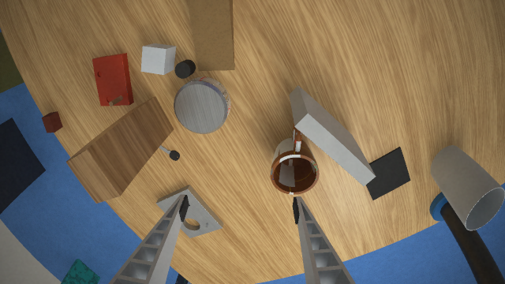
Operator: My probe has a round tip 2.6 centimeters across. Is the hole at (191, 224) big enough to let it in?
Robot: Yes
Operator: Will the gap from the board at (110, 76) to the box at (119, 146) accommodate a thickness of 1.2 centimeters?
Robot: No
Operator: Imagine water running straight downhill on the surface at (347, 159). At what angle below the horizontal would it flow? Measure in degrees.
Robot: 0
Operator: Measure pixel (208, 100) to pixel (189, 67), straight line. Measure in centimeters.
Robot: 5.6
